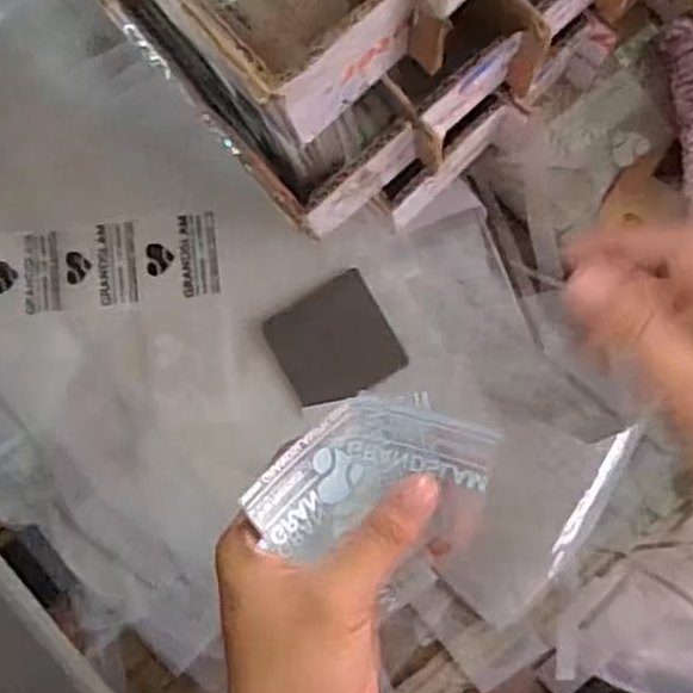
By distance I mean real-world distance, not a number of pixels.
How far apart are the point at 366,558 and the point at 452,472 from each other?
0.05m

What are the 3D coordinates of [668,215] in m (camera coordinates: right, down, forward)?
(0.196, -0.081, 0.518)

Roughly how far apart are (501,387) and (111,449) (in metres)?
0.27

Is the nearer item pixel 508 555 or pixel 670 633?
pixel 508 555

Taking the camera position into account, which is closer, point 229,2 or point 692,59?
point 229,2

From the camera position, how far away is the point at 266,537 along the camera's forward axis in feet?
1.10

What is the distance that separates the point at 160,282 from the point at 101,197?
73mm

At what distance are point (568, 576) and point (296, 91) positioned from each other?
379 millimetres

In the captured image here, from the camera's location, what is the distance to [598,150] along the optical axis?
527 mm

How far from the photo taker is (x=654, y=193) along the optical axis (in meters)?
0.52

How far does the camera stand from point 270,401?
0.57m

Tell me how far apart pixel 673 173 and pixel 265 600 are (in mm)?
362

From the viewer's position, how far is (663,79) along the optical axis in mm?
514

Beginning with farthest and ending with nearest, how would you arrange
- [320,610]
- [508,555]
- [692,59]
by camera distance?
[508,555] → [692,59] → [320,610]

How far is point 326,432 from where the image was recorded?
34.2 centimetres

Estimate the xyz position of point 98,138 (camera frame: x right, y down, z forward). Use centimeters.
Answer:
(-17.2, -14.4, 58.0)

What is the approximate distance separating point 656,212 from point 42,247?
41.1 centimetres

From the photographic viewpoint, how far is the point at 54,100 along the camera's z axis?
0.58m

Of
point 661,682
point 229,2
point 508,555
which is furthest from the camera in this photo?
point 661,682

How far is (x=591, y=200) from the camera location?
0.52 m

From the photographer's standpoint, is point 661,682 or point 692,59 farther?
point 661,682

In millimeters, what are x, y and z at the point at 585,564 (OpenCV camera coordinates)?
(154, 140, 558)

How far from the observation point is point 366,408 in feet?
1.12
